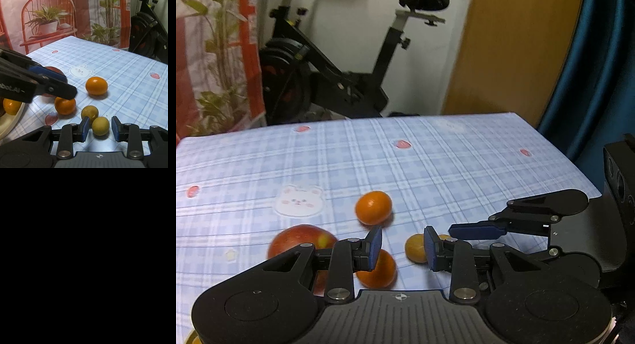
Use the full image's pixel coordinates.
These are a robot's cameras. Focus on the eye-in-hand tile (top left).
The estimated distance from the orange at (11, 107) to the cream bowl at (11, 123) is 2.9 cm.
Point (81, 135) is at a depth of 9.0 cm.
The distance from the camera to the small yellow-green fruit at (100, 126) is 15.3 cm.
